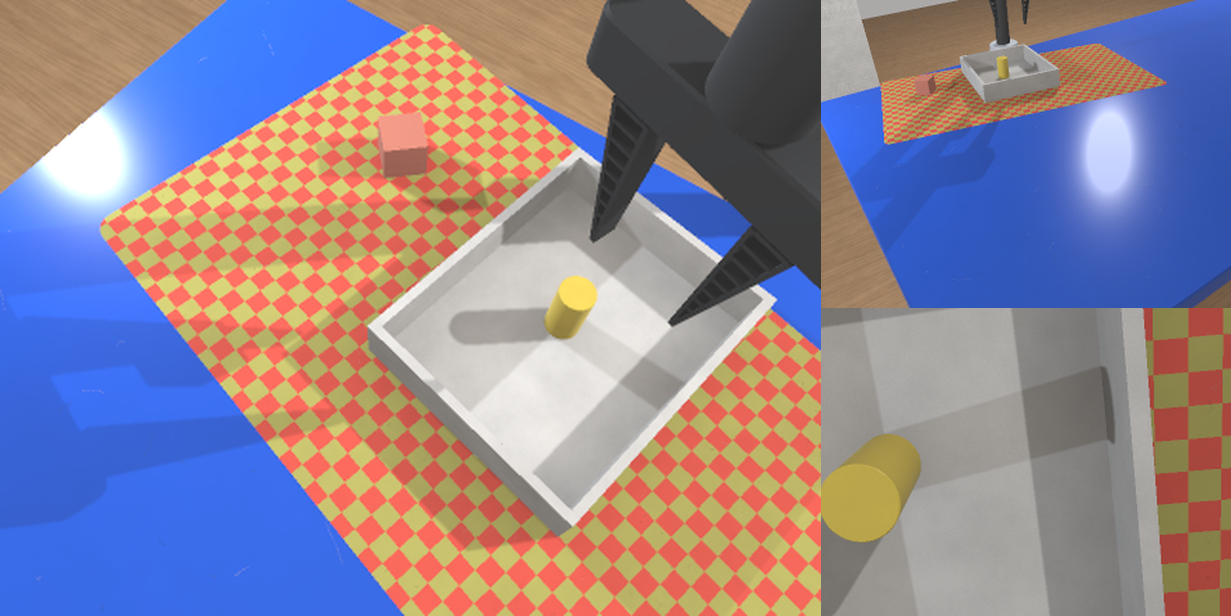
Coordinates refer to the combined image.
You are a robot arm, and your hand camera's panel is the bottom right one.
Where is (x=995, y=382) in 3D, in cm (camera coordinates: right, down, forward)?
(-1.4, -3.4, 21.6)

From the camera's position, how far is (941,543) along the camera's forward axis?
0.765 feet

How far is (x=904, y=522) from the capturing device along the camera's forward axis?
22.9cm

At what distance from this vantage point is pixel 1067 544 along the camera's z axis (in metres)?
0.237

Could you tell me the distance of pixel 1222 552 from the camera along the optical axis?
0.247 metres

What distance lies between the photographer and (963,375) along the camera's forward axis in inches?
8.45

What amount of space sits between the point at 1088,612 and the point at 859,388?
150mm

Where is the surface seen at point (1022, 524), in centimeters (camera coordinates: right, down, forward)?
(-0.2, 2.9, 23.3)

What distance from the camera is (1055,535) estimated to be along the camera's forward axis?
0.774 feet

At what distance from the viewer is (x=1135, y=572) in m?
0.209

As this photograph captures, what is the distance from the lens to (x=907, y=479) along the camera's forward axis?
18.8 cm
